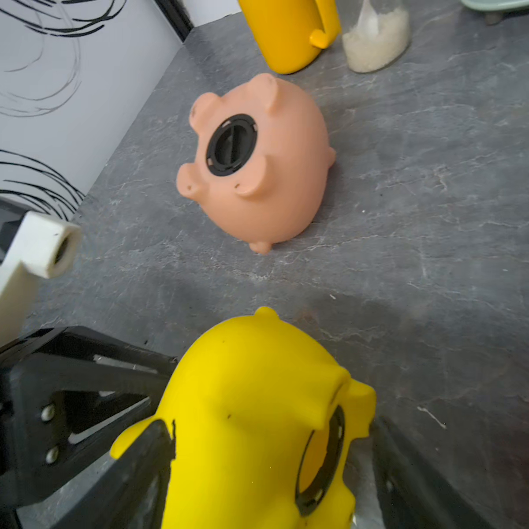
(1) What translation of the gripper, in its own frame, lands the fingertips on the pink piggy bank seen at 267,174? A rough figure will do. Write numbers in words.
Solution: left zero centimetres, then up five centimetres, then forward twelve centimetres
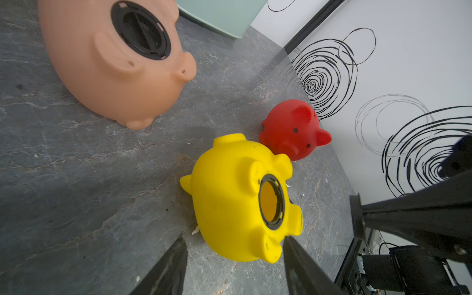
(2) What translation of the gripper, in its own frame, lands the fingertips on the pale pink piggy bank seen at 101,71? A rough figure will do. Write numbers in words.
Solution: left nine centimetres, then up eight centimetres, then forward six centimetres
